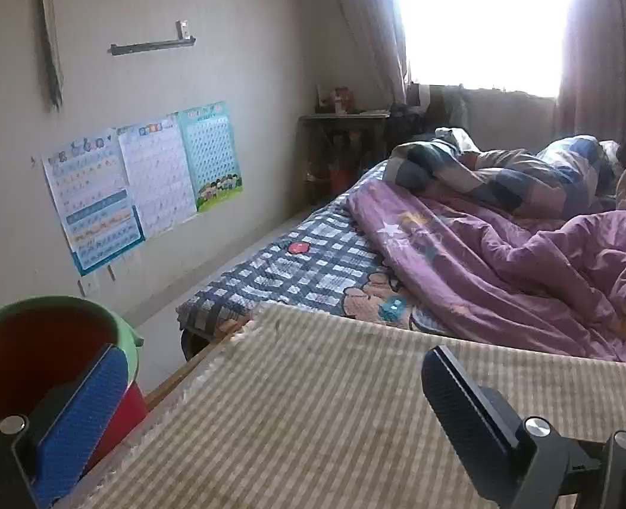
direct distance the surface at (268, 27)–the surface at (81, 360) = 2.53 m.
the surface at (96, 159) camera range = 1.39 m.
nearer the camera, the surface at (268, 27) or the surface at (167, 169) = The surface at (167, 169).
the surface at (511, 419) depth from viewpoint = 0.07 m.
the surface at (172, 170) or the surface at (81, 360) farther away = The surface at (172, 170).
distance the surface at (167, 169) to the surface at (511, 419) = 1.93 m.
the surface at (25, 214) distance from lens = 1.14 m.
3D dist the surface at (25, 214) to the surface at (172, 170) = 0.83 m.
